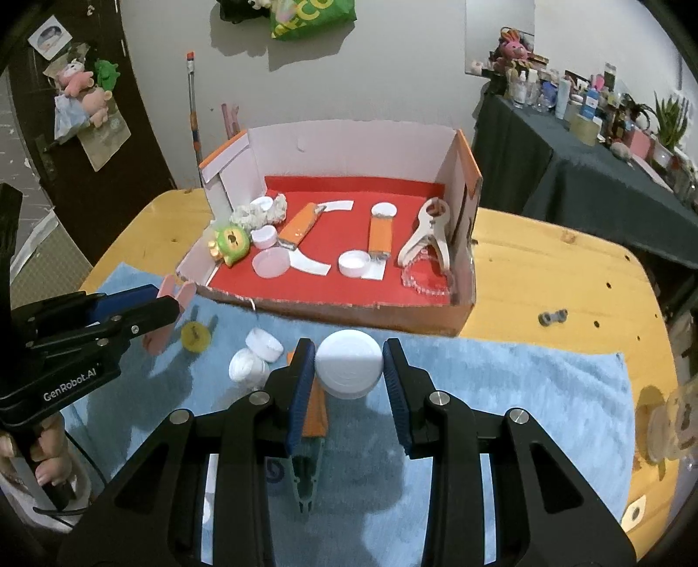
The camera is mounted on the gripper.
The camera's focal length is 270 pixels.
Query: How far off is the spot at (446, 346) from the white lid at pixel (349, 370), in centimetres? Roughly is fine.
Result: 12
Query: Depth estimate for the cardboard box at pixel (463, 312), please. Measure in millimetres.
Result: 184
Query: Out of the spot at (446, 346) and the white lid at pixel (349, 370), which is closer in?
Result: white lid at pixel (349, 370)
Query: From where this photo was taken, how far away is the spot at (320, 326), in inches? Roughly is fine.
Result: 9
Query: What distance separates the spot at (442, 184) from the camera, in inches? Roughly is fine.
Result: 12
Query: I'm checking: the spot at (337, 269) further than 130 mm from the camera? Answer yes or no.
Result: Yes.
